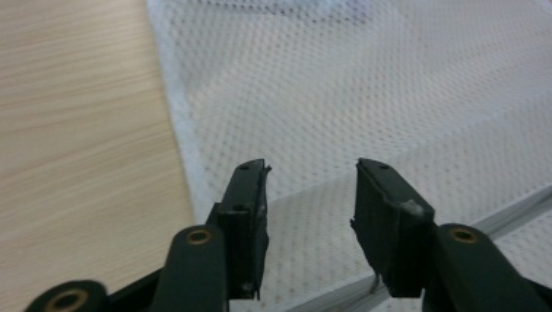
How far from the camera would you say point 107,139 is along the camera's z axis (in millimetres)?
183

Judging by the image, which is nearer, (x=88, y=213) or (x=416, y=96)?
(x=88, y=213)

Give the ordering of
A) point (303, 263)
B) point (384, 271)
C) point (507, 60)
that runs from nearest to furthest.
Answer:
1. point (384, 271)
2. point (303, 263)
3. point (507, 60)

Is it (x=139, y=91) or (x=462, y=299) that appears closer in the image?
(x=462, y=299)

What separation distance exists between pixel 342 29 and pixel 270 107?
0.335ft

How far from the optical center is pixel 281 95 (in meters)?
0.210

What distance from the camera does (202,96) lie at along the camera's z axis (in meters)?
0.203

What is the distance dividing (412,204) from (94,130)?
17.8cm

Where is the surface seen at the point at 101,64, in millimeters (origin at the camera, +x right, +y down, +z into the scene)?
(-113, -59, 209)

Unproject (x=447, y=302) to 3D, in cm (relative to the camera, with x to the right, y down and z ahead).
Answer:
(3.3, 2.8, 5.9)

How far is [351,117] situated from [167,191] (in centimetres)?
12.2

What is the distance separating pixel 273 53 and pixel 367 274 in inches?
6.33

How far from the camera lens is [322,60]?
23.2cm

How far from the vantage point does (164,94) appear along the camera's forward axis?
20.2cm

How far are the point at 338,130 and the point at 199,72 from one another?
9.9cm

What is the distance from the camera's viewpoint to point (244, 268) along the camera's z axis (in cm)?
7.7

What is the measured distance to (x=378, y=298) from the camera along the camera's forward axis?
0.490 feet

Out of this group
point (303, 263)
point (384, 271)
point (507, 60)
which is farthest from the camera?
point (507, 60)

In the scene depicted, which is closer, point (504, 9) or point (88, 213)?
point (88, 213)

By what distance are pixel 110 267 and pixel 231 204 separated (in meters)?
0.106

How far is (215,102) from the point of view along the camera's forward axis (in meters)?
0.202

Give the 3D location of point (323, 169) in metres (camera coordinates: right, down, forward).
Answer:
(0.028, 0.008, 0.184)

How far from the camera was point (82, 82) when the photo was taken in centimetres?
20.0
